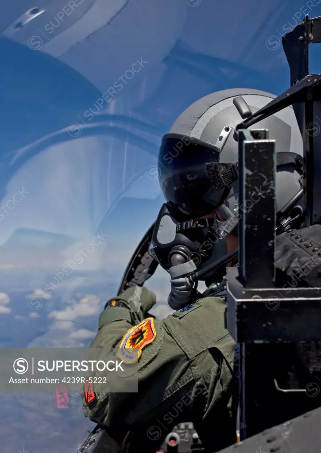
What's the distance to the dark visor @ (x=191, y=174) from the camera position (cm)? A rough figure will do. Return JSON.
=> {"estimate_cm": 108}
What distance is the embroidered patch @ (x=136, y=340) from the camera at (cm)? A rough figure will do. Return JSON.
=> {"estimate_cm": 84}
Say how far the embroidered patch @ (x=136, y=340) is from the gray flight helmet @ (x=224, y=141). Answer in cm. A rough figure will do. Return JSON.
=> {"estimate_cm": 45}
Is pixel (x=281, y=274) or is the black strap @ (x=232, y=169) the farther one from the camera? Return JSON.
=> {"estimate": "black strap @ (x=232, y=169)"}
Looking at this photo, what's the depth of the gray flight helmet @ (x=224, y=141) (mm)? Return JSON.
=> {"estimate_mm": 1044}
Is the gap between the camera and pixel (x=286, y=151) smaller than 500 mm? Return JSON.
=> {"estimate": false}
